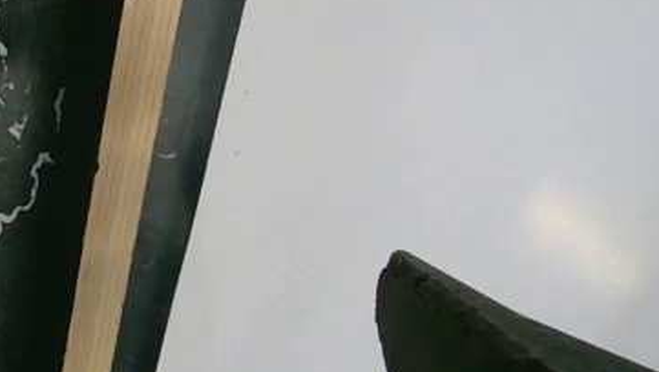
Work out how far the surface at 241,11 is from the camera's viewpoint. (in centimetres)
20.1 centimetres
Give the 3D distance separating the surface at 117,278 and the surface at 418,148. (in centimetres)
11.1 centimetres
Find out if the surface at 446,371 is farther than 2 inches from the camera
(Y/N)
Y
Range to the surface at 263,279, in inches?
9.9 inches
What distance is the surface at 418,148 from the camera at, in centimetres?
26.0 centimetres
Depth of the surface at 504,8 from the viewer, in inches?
9.9 inches
